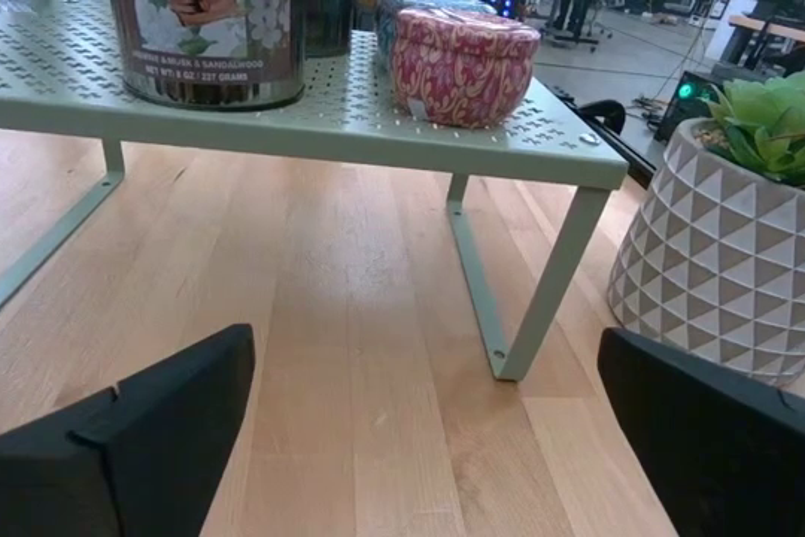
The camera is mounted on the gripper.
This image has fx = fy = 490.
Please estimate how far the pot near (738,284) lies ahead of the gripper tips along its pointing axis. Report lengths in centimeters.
14.2 cm

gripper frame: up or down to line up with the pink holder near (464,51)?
Up

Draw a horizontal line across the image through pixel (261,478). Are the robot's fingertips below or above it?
Above

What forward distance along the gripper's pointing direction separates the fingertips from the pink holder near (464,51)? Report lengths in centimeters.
10.6 cm

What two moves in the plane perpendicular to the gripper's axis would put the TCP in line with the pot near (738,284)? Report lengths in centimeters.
17.6 cm right / 4.1 cm down

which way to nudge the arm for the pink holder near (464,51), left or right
Right

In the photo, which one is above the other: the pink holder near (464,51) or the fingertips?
The pink holder near (464,51)

